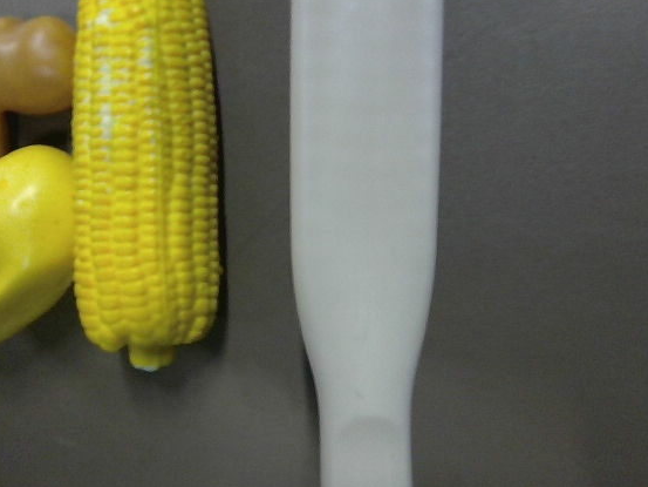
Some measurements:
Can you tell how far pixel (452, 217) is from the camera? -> 199 millimeters
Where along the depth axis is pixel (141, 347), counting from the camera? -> 193 millimeters
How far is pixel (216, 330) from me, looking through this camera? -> 224 millimeters
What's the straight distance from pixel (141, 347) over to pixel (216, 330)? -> 37 millimeters
